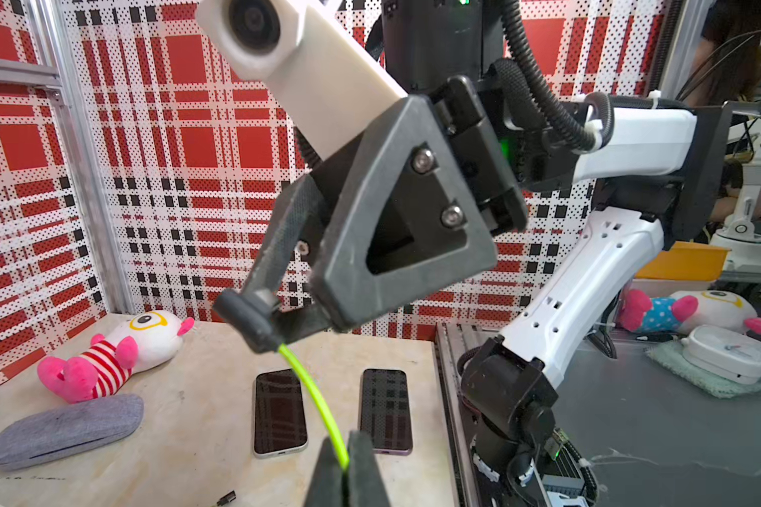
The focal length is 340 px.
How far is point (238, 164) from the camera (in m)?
0.660
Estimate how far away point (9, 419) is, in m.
0.482
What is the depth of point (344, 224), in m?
0.086
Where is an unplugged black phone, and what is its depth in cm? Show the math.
Location: (383, 410)
Opposite edges: (359, 411), (409, 411)
Size in pixels = 409 - 359 = 50 px
Actual size ~ 7.3 cm
Distance from the camera = focal length * actual size / size in pixels = 340 * 7.3 / 50 = 49.6 cm
